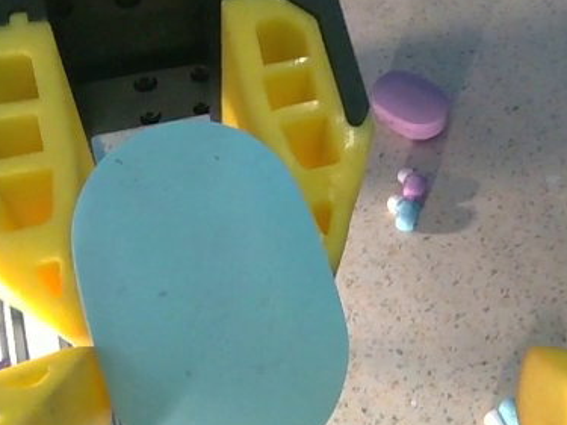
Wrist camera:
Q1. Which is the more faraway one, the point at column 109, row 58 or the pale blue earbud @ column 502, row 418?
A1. pale blue earbud @ column 502, row 418

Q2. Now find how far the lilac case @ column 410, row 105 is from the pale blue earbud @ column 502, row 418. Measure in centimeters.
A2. 20.9

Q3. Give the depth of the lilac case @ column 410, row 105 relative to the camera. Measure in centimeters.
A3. 41.4

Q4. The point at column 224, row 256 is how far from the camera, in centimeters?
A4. 9.8

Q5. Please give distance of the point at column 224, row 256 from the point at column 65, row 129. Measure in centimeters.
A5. 4.0

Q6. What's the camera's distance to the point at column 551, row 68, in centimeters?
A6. 43.5

